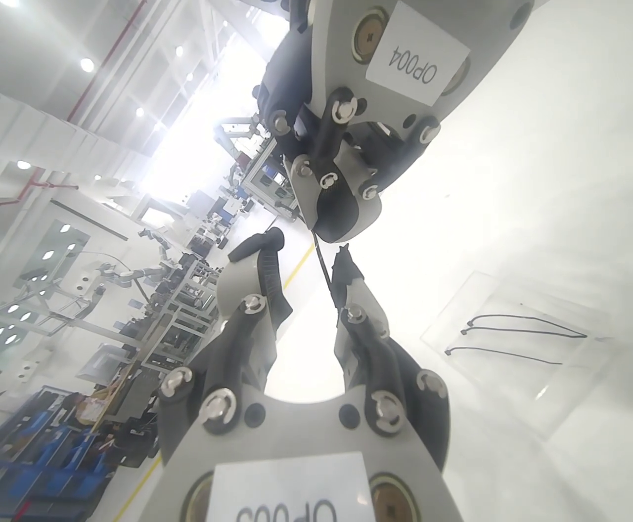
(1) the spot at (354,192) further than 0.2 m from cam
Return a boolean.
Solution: false
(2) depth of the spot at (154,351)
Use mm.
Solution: about 3383 mm
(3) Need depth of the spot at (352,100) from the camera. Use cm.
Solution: about 7.5 cm
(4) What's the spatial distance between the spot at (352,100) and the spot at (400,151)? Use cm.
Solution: about 4.2 cm
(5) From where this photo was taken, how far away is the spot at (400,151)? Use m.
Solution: about 0.105 m
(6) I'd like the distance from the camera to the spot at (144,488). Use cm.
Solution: about 232.2 cm
